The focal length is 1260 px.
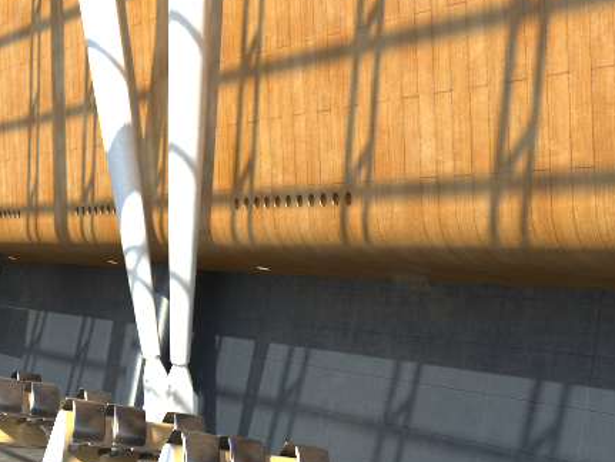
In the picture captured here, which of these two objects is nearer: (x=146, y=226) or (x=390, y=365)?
(x=390, y=365)

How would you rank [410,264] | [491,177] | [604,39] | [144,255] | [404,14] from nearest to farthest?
[604,39] < [491,177] < [404,14] < [410,264] < [144,255]

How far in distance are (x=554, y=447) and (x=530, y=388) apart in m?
0.79

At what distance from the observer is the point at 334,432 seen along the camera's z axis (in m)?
17.1

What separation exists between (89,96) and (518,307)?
9340 mm

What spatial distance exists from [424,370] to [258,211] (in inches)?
115

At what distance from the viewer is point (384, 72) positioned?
1367cm

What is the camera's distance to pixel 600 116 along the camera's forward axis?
1090 centimetres

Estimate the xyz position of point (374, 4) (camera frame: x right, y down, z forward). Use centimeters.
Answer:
(74, -247, 1377)

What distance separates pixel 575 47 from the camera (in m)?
11.1

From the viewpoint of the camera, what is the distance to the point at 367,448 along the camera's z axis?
16.4 metres

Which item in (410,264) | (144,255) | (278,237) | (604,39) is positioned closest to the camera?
(604,39)

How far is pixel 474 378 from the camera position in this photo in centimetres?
1481

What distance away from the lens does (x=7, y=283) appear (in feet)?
97.8

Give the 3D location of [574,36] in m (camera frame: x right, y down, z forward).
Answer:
(2.38, -1.74, 11.13)

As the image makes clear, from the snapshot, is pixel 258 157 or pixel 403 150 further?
pixel 258 157

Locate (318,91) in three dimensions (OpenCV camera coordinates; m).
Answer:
(0.14, -1.63, 14.83)

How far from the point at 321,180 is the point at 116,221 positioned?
6199 mm

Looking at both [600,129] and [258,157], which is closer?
[600,129]

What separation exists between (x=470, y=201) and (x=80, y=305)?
1472cm

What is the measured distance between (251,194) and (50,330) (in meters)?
11.8

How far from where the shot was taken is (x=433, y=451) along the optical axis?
1520 cm

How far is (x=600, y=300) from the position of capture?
13.3m
